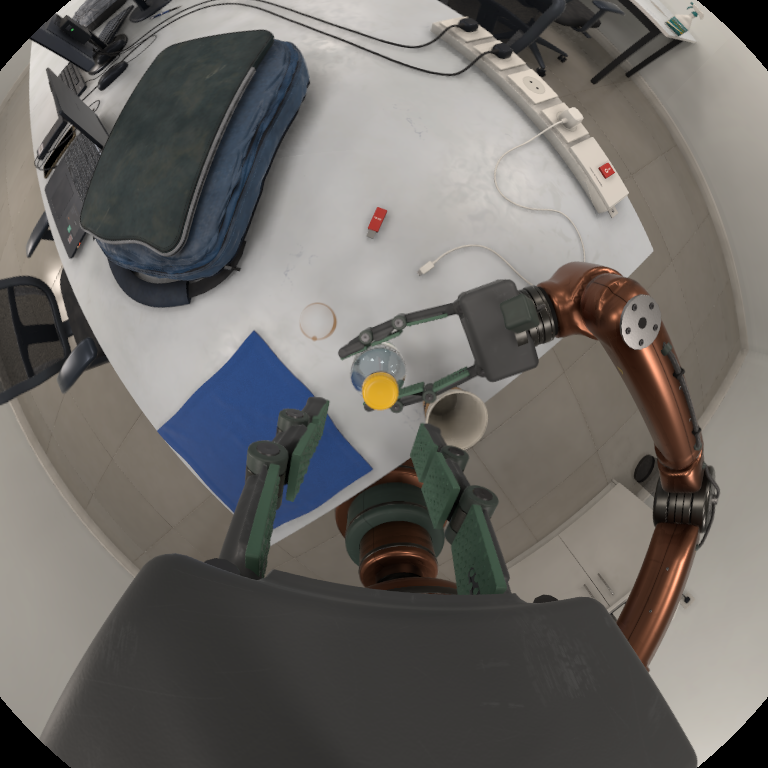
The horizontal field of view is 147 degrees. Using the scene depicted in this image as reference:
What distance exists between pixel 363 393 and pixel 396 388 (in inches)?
1.10

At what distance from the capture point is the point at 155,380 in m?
0.475

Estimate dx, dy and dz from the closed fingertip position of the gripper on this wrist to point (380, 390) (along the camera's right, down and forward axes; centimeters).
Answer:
(0.4, -2.8, 8.4)

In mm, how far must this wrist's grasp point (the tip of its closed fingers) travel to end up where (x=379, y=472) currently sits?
394

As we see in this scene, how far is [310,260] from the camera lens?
0.441 m

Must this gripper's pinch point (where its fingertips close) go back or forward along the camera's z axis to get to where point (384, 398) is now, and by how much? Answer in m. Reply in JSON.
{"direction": "forward", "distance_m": 0.085}

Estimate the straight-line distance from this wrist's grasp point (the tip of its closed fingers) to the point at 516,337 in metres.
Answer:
0.184

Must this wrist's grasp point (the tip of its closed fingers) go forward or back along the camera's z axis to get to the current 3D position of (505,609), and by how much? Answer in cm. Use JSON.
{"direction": "back", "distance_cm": 12.6}

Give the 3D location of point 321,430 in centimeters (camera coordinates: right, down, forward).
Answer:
(-3.6, 2.7, 17.0)

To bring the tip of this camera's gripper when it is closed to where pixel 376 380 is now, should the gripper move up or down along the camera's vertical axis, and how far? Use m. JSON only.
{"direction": "up", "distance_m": 0.036}

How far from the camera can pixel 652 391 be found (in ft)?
0.655

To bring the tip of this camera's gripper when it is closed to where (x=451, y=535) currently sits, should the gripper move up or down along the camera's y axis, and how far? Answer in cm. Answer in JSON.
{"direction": "down", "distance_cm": 3.1}

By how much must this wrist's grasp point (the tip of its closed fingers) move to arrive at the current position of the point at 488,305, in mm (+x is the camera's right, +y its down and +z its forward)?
(107, -108, 99)

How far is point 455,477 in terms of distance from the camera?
0.421ft

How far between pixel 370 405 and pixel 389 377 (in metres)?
0.029

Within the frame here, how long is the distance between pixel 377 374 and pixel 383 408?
2.9 centimetres

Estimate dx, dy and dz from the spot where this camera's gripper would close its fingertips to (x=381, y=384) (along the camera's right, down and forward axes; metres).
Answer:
(0.005, -0.033, 0.082)

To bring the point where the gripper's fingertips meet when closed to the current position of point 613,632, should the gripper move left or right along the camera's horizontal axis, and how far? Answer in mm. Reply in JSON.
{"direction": "right", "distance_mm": 52}

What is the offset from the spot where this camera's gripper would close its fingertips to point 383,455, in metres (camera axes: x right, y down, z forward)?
(0.006, 0.096, 0.363)

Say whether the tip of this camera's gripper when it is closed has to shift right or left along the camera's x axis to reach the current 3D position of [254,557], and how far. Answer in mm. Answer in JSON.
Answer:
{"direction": "left", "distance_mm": 23}
